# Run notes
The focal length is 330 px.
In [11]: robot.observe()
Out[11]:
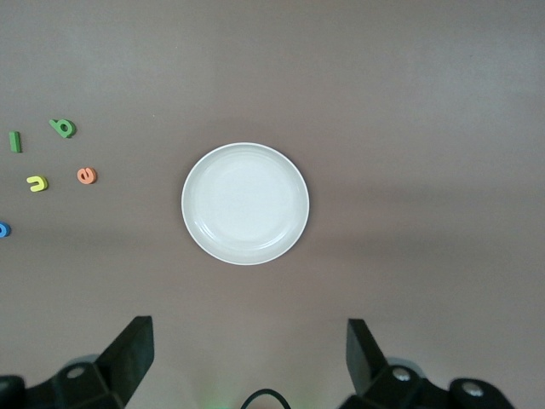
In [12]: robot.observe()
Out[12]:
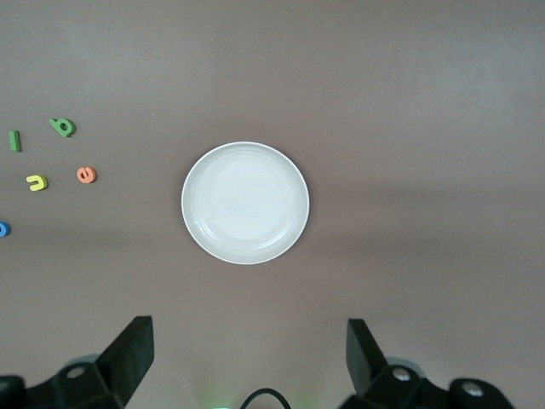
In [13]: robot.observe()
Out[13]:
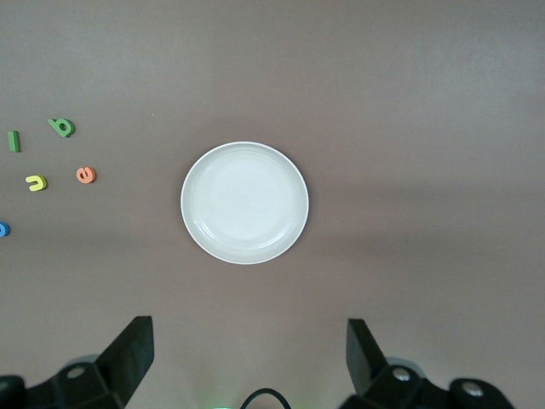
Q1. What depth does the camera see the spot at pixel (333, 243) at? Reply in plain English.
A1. The spot at pixel (333, 243) sits about 55.5 centimeters away.

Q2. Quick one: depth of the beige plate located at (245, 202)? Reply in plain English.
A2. It's 53.3 centimeters away.

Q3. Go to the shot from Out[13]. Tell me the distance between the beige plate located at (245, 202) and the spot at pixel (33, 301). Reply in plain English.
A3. My estimate is 42.6 centimeters.

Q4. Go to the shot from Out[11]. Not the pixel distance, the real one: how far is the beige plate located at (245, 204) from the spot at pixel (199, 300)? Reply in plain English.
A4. Somewhere around 19.9 centimeters.

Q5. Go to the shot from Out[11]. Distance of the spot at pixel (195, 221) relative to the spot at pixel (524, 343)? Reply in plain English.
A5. roughly 64.5 centimeters

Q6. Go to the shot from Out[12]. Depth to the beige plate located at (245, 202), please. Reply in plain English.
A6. Looks like 53.3 centimeters.

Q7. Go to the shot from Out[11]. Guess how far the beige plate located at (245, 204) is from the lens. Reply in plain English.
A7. It's about 53.5 centimeters away.

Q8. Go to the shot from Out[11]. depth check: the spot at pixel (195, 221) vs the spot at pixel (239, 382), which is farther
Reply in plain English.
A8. The spot at pixel (239, 382), it's more distant.

